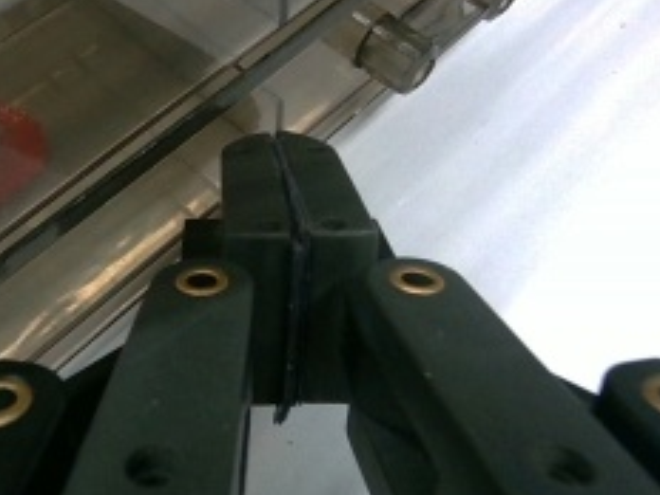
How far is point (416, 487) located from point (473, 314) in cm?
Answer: About 1.9 cm apart.
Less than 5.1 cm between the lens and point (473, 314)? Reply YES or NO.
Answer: NO.
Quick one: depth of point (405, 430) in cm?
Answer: The depth is 6.9 cm.
